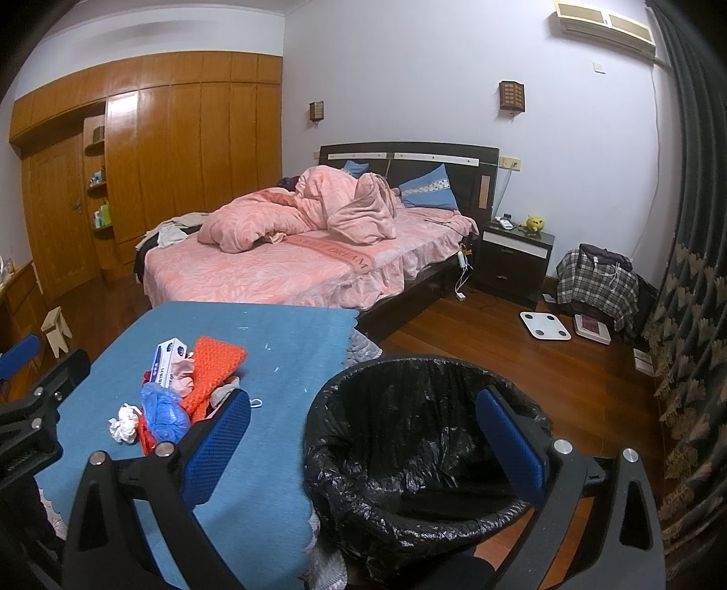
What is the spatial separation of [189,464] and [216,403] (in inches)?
13.14

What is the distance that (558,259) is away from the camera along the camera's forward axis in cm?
171.2

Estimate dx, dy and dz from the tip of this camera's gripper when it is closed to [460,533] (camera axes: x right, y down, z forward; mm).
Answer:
(91, 177, 62)

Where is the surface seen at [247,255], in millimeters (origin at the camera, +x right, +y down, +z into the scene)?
(-506, -240, 1130)

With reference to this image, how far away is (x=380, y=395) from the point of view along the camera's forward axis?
46.4 centimetres

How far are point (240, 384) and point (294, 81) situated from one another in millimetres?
3935

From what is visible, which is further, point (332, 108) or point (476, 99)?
point (332, 108)

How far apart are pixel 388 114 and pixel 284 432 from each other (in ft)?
8.993

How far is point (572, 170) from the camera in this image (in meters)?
1.385

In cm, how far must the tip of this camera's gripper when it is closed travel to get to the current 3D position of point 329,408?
26.5

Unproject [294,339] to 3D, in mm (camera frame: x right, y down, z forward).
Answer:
(-137, 58, 541)

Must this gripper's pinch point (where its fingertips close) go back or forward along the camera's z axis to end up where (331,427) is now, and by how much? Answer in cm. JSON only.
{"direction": "forward", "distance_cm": 20.2}

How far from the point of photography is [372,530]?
207 mm

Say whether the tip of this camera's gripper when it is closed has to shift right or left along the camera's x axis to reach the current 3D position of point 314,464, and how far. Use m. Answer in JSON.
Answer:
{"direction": "left", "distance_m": 0.055}

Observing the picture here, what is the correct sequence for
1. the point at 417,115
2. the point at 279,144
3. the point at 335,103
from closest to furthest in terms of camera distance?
the point at 417,115 < the point at 335,103 < the point at 279,144

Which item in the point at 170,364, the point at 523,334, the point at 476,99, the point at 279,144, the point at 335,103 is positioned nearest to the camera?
the point at 170,364

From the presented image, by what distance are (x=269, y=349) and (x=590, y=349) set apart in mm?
1722

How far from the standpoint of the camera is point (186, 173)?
8.043 ft

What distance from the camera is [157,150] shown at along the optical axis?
204.3 centimetres

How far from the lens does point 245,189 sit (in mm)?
3182

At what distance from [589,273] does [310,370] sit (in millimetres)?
1846

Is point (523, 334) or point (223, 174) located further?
point (223, 174)

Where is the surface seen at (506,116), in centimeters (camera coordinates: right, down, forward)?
(108.3, -146.8, 153.2)

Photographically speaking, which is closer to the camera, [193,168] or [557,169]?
[557,169]

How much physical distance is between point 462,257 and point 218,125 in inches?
123.06

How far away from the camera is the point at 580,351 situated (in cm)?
125.1

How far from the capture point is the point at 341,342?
0.546 m
